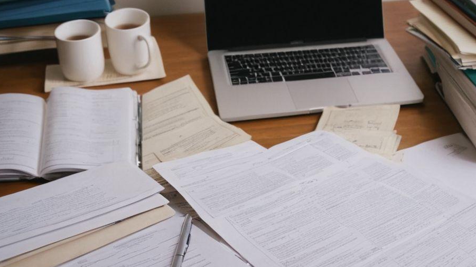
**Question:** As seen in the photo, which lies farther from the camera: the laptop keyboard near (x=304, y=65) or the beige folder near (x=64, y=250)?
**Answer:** the laptop keyboard

